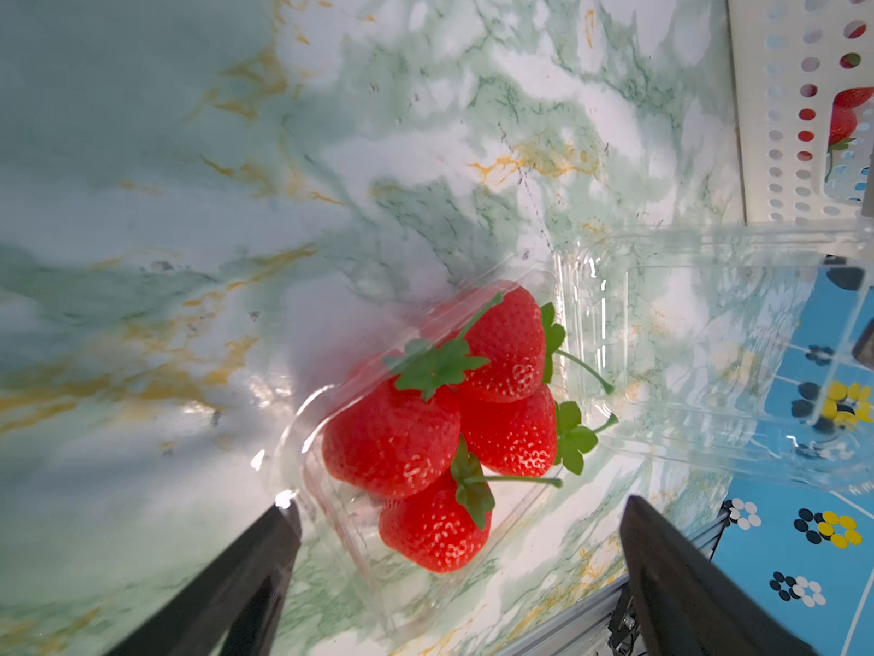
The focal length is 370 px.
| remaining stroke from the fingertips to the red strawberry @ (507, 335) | 4.0cm. |
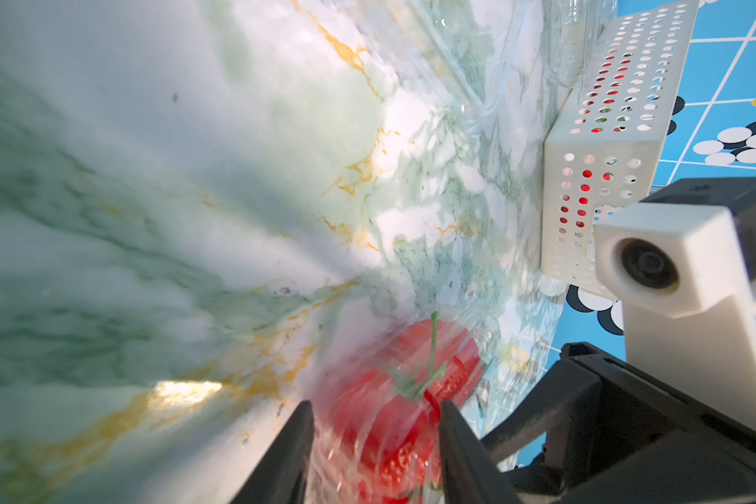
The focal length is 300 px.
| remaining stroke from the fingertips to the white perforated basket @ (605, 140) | 18.6cm. |
